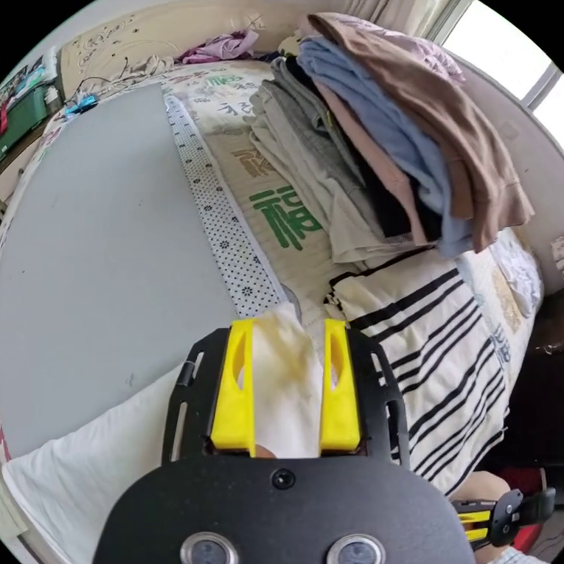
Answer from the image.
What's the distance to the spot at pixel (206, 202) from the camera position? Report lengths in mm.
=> 264 mm
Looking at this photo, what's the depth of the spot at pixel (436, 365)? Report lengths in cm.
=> 20.3 cm
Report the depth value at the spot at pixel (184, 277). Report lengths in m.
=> 0.212 m
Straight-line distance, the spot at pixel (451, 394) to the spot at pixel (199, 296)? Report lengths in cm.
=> 34.3 cm
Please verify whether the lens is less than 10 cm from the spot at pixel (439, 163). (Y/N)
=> N
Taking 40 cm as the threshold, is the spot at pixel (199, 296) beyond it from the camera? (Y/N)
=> N
